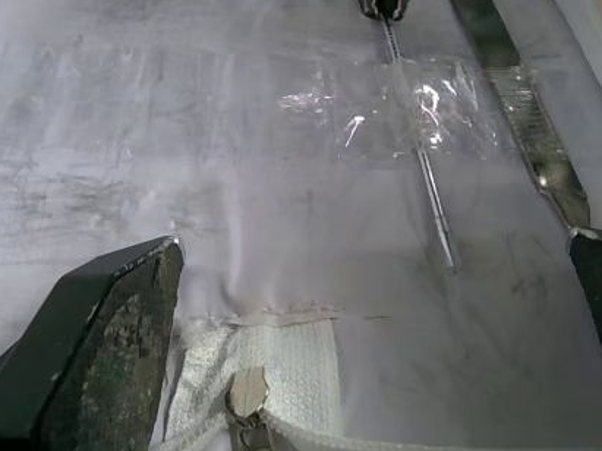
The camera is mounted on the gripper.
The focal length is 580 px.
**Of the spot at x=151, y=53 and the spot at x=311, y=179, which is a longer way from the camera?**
the spot at x=151, y=53

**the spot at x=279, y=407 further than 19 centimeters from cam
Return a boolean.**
false

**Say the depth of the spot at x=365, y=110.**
13.6 centimeters

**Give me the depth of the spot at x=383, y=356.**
10.1 centimeters

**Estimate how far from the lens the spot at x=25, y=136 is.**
13.2 centimeters

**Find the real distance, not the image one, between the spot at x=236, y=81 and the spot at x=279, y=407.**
8.1 centimeters

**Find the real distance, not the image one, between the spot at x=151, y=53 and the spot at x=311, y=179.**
5.9 centimeters

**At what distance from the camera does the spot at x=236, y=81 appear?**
14.3 centimeters

